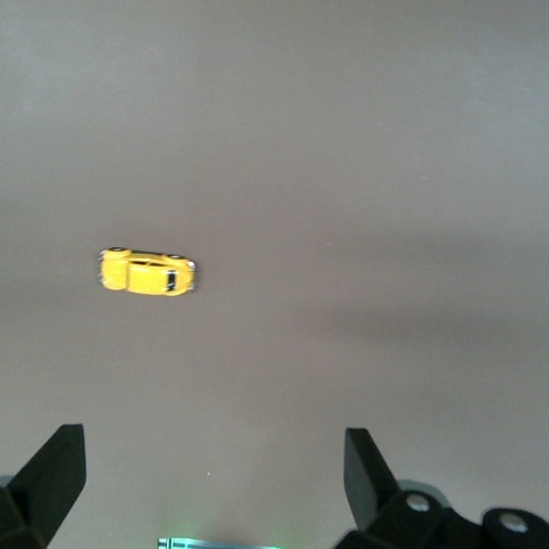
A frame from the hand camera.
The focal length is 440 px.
The separation between the fingertips and the yellow beetle car measures 35.6 centimeters.
